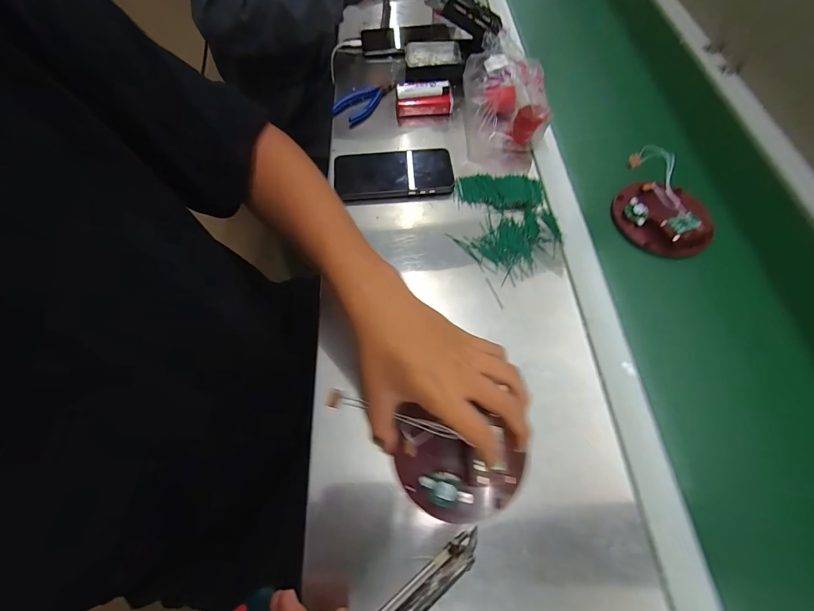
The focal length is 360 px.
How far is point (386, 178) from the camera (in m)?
0.491
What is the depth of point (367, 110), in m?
0.581
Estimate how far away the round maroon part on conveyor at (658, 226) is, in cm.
46.2
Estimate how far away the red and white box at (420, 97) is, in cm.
56.5
